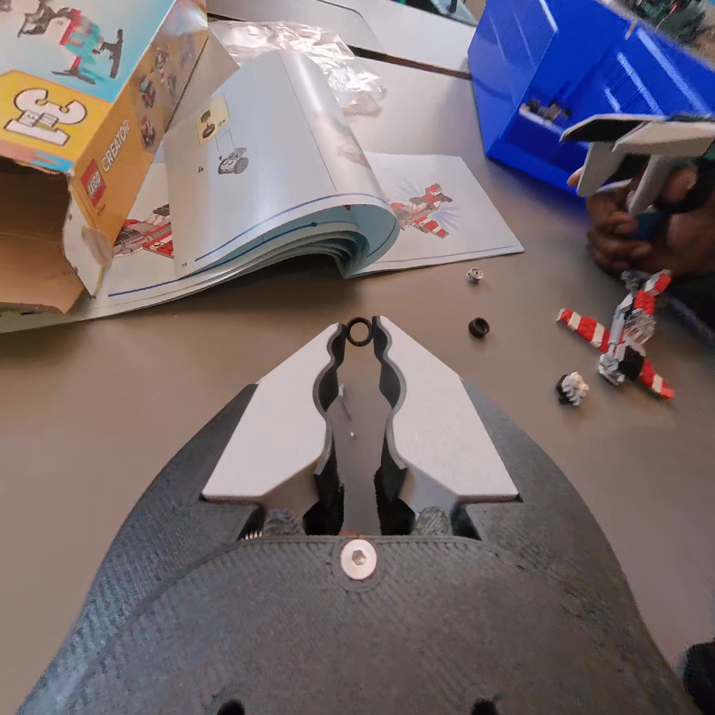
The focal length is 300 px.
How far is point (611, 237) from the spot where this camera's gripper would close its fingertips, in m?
0.306

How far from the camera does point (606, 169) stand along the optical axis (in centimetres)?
26.6

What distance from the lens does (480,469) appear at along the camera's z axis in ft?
0.227

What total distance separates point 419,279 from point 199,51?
0.875ft

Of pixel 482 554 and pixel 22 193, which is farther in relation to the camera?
pixel 22 193

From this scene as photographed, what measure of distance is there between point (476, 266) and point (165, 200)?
22.9 cm

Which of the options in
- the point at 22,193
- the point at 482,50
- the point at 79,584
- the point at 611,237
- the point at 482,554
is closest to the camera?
the point at 482,554

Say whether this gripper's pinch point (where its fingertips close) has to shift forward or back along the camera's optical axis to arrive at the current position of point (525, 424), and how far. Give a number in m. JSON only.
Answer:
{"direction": "forward", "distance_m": 0.050}

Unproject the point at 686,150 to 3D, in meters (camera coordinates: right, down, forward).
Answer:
(0.223, -0.140, 0.203)

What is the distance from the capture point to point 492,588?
4.7 cm

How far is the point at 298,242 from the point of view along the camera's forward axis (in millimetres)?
157

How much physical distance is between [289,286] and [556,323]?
22.5 cm

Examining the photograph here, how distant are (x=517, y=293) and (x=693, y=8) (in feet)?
8.525

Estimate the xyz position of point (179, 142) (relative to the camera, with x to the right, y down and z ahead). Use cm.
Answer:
(-11.6, -14.0, 19.5)

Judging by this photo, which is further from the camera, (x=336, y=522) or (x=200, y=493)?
(x=336, y=522)

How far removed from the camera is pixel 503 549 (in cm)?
5.5

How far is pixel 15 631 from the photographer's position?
3.85 inches

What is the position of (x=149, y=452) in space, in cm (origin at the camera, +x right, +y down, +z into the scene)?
(-9.0, 4.1, 12.9)

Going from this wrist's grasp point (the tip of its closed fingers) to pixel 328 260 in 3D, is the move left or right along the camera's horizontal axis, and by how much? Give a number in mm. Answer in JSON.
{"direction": "left", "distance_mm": 20}

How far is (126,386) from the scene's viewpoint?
137 millimetres

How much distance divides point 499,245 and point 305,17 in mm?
349

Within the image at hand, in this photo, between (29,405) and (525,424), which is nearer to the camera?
(29,405)

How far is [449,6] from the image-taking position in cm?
137.5

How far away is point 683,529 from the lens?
0.685 ft

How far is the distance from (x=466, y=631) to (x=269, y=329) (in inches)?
6.09

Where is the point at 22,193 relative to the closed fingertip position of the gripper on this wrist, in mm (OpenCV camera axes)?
(-174, -69, 4)

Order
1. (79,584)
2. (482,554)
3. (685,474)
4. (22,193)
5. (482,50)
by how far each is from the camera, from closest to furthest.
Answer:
(482,554), (79,584), (22,193), (685,474), (482,50)
